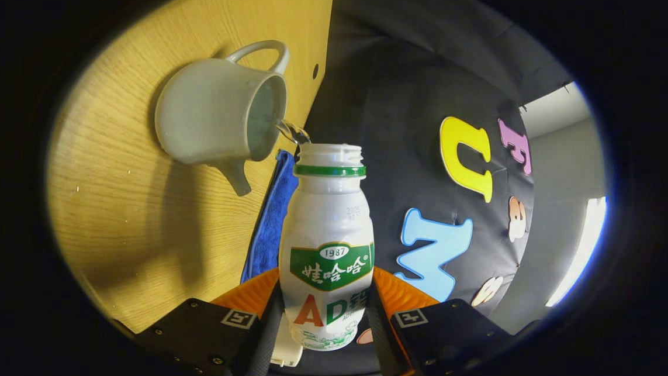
Question: Could you estimate how far the white teapot at (212,116) is from the camera?
Answer: 7.3 centimeters

Question: Can you tell how far the blue cloth mat at (269,224) is from the camera?
Answer: 35.3 centimeters

Question: Could you estimate how far point (378,325) is from the camera?
Answer: 7.4 centimeters

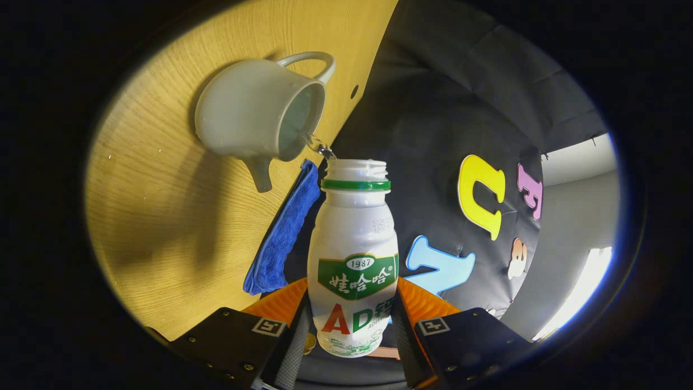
Question: Could you estimate how far the teapot at (254,121) is from the camera?
Answer: 7.7 centimeters

Question: Can you tell how far the blue cloth at (284,233) is from the camera?
Answer: 37.7 centimeters

Question: Could you estimate how far point (267,280) is from the camera?
Answer: 34.8 centimeters

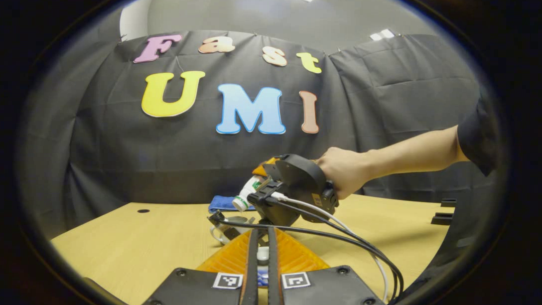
Question: Could you estimate how far point (194,216) is from the camera?
Answer: 50.5 centimeters

Question: Can you tell how far point (240,78) is from the camera?
Answer: 81.9 centimeters

Question: Could you estimate how far point (244,62) is from the camera?
Answer: 84.9 centimeters

